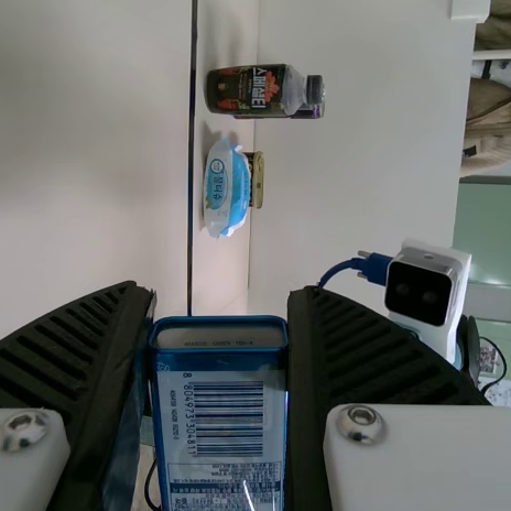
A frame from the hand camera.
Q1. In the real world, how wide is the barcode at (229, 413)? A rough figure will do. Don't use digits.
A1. two centimetres

